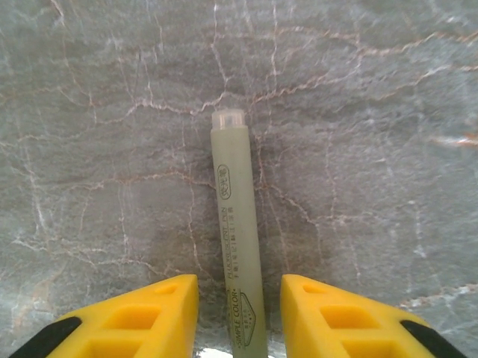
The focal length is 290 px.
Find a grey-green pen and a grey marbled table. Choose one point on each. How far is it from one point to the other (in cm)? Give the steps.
Grey-green pen: pixel (237, 239), depth ≈ 8.6 cm
Grey marbled table: pixel (388, 112), depth ≈ 9.4 cm
Offset across the image ≈ 6.2 cm
Depth offset = 9.4 - 8.6 = 0.8 cm
Straight-line distance = √(offset across the image² + depth offset²) = √(6.2² + 0.8²) = 6.3 cm
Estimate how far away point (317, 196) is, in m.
0.10
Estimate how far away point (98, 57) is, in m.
0.09
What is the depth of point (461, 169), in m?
0.09
